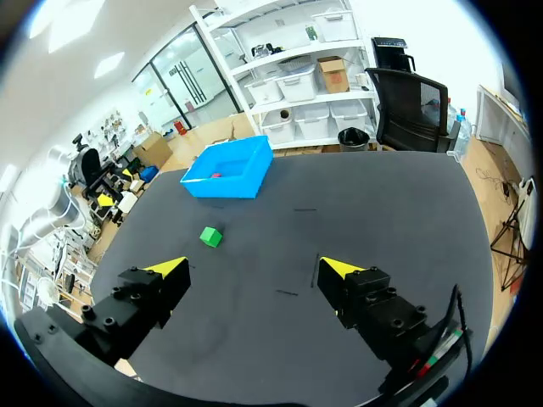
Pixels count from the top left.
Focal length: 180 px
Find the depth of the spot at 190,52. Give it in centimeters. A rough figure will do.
250 centimeters
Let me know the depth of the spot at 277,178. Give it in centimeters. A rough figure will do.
43 centimeters
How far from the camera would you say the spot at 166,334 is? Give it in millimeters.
248 millimeters
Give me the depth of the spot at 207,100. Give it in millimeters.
3338 millimeters
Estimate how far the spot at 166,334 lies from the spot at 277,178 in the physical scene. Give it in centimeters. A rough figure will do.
44 centimeters
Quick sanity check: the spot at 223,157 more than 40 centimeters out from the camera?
yep
